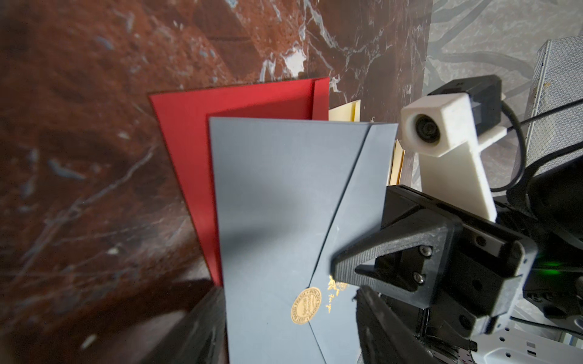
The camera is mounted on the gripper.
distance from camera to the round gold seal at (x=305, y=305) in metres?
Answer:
0.134 meters
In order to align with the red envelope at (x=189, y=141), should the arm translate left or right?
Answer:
left
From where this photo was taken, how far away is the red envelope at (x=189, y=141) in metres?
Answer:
0.078 meters
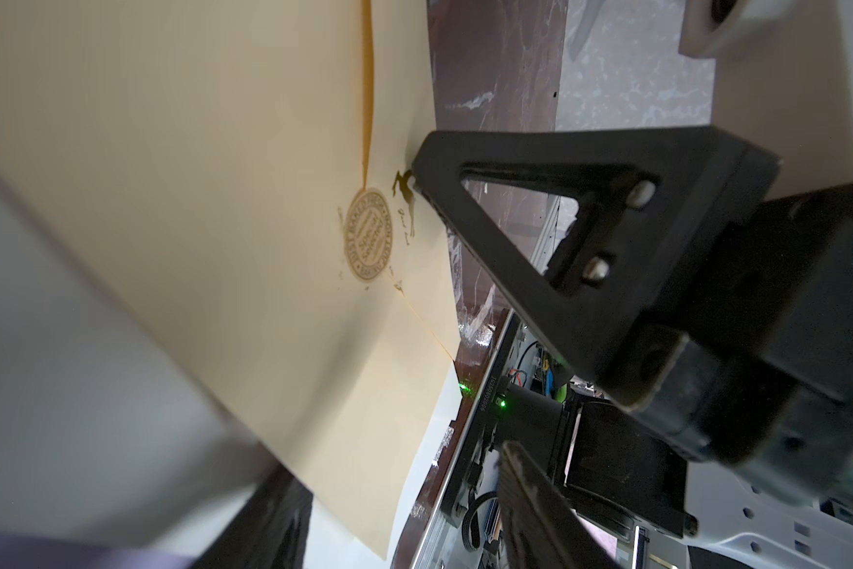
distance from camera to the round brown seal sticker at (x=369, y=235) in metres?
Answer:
0.104 meters
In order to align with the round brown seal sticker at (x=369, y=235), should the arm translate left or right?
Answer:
left
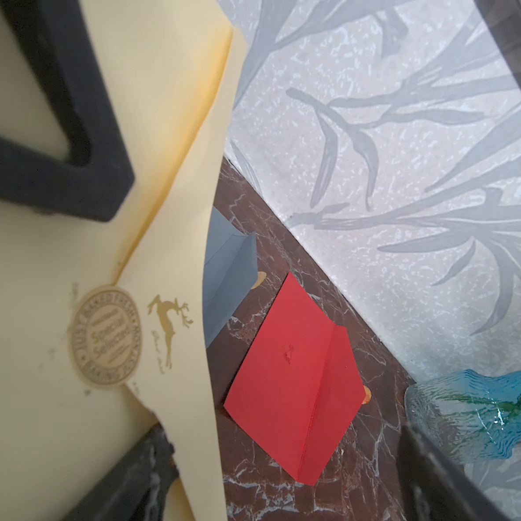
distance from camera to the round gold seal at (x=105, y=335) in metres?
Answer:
0.086 meters
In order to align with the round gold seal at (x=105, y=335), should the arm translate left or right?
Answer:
left
